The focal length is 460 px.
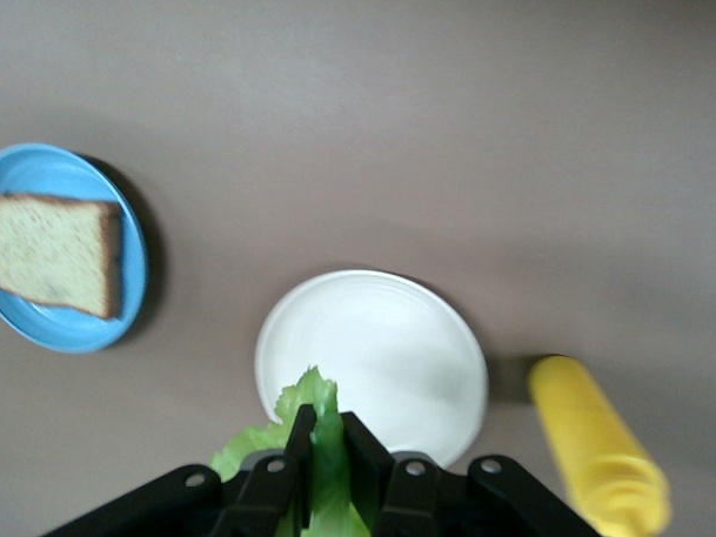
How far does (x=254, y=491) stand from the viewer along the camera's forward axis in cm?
10.6

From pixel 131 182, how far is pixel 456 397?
1.164 feet

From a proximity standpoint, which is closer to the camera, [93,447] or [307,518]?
[307,518]

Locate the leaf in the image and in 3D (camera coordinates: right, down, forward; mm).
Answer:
[327, 454], at (-9, 53, 130)

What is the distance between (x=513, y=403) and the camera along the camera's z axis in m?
0.392

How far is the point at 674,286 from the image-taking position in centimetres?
34.1

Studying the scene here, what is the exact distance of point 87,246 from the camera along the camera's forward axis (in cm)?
40.9

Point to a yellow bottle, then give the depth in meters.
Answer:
(597, 448), 0.252 meters

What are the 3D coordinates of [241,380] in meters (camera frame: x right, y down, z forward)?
(-0.114, 0.110, 0.447)

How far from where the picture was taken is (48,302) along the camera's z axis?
17.19 inches

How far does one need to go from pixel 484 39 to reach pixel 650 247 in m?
0.200

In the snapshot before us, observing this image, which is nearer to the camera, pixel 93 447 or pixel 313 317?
pixel 313 317

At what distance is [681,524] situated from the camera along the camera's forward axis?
0.381 m

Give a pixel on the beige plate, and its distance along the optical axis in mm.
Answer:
[386, 348], 400 mm

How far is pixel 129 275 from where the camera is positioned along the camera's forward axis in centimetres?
42.9

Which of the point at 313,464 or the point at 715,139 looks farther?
the point at 715,139

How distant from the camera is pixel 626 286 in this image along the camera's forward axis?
349 mm

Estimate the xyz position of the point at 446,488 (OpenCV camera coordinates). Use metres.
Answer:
(0.021, 0.052, 0.107)

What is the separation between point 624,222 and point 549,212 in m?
0.055

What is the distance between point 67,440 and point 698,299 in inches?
25.18
